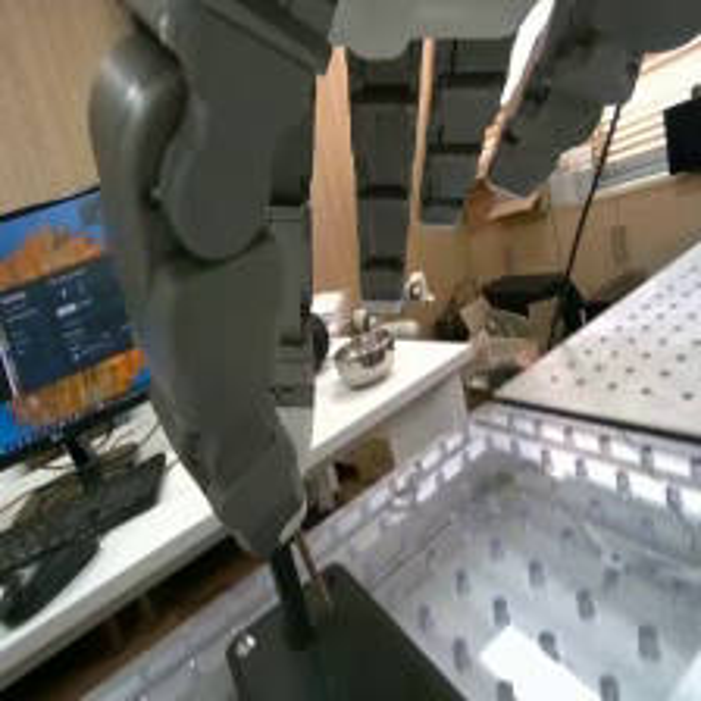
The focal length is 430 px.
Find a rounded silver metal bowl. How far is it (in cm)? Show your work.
Location: (364, 361)
Endpoints: (343, 375), (392, 342)
Apparent size = sqrt((392 - 343)^2 + (375 - 342)^2) = 59 px
Real size ≈ 10.2 cm
Distance from the camera = focal length * real size / apparent size = 430 * 10.2 / 59 = 74.3 cm
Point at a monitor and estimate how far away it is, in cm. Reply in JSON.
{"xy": [70, 361], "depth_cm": 79.9}
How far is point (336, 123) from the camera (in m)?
2.732
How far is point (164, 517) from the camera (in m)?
0.584
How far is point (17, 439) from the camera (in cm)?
76.7
